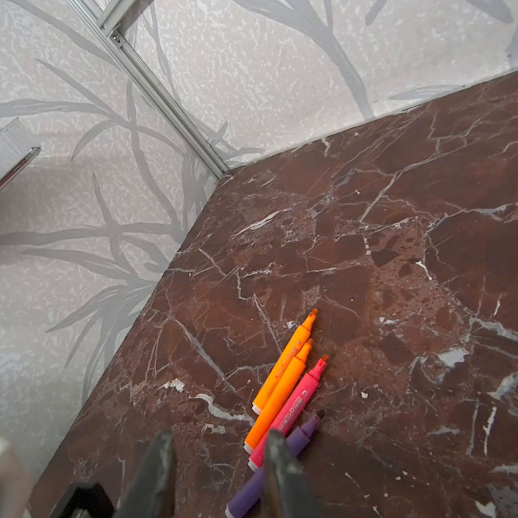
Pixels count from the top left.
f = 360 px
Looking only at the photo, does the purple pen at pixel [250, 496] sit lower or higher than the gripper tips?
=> lower
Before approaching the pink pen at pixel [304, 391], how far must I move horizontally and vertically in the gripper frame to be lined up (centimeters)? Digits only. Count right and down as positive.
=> +9.2, +19.6
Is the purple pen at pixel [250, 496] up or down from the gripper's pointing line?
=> down
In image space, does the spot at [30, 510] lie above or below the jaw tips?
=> below
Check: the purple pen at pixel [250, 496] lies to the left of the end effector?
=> no
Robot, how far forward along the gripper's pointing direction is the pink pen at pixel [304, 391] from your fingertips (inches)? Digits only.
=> 7.5
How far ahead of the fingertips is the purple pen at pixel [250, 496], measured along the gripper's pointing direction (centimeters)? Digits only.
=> 13.1
